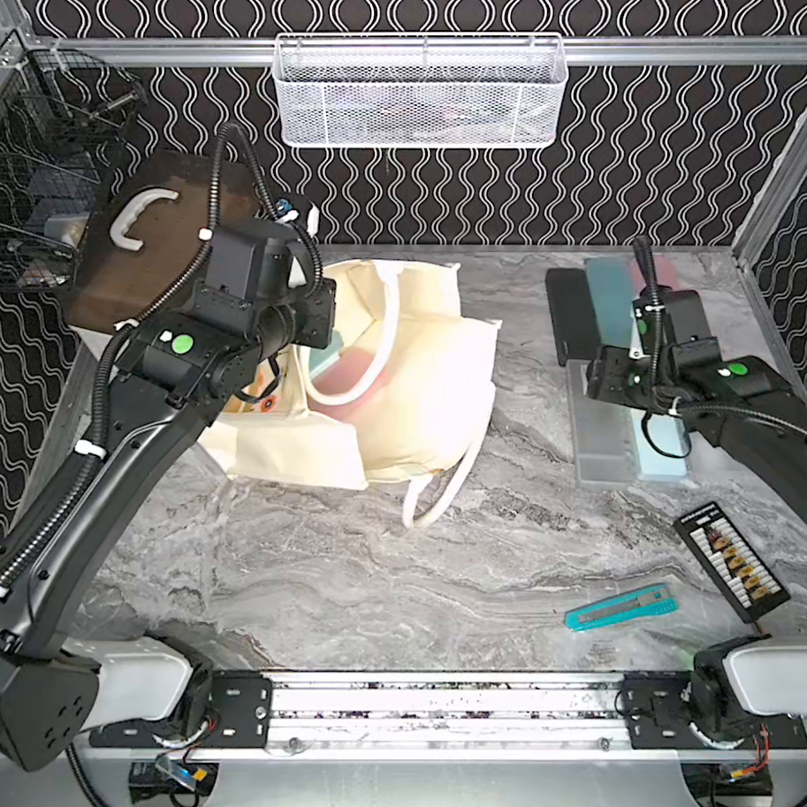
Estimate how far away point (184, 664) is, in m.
0.64
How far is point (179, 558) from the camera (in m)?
0.88
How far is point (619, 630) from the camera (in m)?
0.82
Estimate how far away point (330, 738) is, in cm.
74.9
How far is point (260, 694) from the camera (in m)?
0.77
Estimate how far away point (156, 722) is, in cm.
61.9
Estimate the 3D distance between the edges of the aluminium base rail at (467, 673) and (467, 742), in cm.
7.0
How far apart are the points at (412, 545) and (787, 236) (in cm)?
84.3
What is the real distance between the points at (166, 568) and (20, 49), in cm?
73.7
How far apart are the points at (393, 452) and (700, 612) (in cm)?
43.6
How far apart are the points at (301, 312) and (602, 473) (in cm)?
54.3
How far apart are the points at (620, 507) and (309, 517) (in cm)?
43.2
